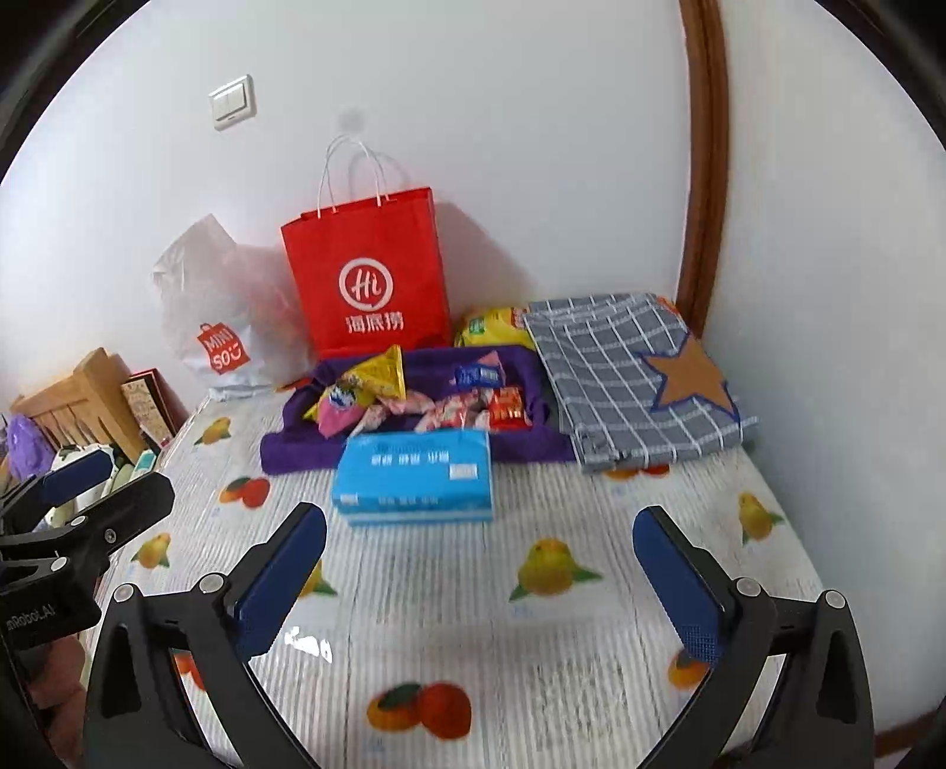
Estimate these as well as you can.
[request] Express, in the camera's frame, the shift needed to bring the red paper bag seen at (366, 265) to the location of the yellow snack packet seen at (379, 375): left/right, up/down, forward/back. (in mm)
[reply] 35 to the right, then 161 down, then 26 back
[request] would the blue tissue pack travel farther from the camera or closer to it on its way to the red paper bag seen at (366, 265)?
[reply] farther
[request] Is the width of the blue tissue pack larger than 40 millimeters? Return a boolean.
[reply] True
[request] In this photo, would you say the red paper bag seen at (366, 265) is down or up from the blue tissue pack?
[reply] up
